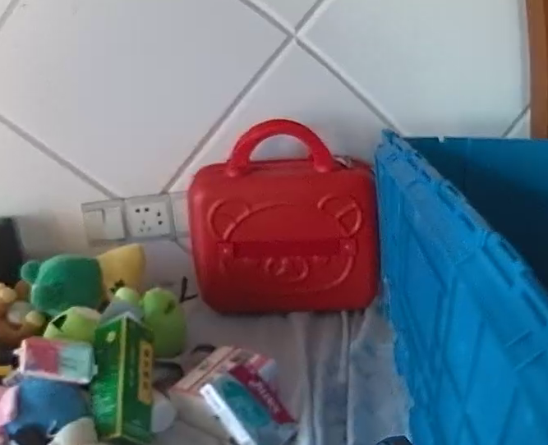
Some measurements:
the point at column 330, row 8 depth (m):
0.82
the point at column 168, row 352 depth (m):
0.65
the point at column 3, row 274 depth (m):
0.82
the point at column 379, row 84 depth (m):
0.87
